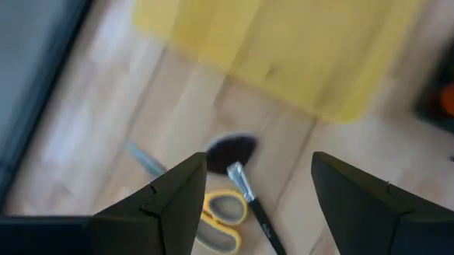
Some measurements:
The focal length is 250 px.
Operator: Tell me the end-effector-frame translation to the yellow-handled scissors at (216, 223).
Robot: 3.6 cm left, 16.1 cm down, 13.6 cm forward
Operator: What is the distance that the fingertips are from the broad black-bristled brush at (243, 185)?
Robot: 19.3 cm
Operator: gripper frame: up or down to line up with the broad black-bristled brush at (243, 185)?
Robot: down
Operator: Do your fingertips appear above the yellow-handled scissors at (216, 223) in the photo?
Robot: yes
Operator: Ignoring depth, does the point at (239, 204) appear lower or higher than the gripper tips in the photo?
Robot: lower
